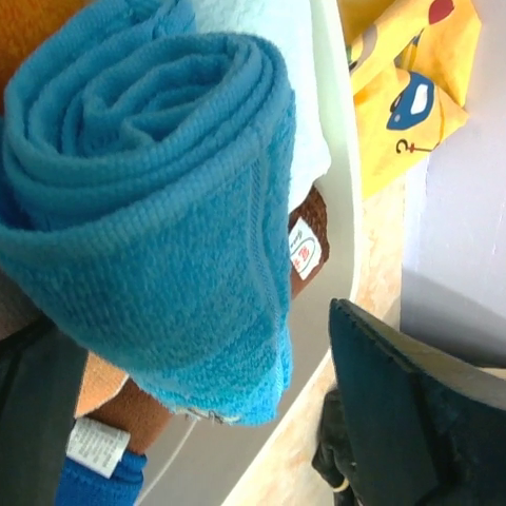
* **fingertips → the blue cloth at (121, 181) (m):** 0.083
